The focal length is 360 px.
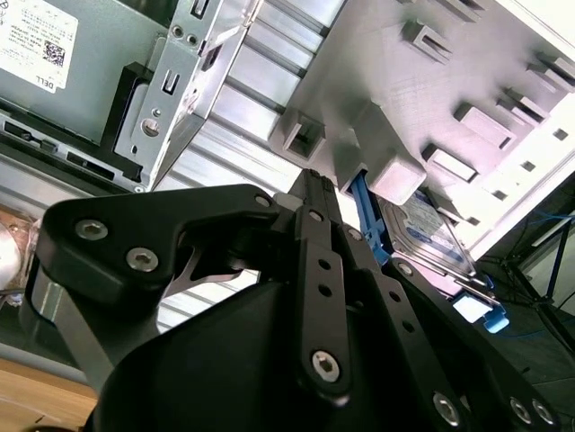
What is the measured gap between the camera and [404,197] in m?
0.230

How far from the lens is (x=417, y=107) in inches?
13.22

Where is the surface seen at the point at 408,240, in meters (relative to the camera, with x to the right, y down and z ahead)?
(0.089, 0.019, 0.259)

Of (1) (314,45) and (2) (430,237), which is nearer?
(2) (430,237)

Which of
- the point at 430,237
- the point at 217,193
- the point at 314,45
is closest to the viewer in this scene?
the point at 217,193

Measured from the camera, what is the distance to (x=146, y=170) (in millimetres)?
196

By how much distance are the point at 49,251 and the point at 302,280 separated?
5.4cm

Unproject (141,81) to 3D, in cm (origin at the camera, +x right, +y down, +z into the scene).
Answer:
(-7.1, -6.5, 17.3)

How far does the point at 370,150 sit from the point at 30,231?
0.412 meters

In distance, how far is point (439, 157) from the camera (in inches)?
13.81

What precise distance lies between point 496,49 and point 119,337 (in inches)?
14.22

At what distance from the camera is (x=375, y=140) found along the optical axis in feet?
0.883

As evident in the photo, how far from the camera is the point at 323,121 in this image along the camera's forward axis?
347 mm

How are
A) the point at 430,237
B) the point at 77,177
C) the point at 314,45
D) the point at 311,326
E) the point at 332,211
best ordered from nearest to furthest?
the point at 311,326 < the point at 332,211 < the point at 77,177 < the point at 430,237 < the point at 314,45

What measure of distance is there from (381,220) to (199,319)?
0.699ft

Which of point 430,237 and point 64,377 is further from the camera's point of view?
point 64,377

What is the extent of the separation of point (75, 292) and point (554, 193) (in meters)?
1.550

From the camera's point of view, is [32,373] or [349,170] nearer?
[349,170]

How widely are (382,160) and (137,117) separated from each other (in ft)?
0.484

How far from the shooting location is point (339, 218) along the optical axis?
136 mm

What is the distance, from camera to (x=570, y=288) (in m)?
1.335

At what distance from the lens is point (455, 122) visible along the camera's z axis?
341 millimetres

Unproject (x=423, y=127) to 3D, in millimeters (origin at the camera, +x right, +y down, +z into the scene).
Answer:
(134, -84, 345)
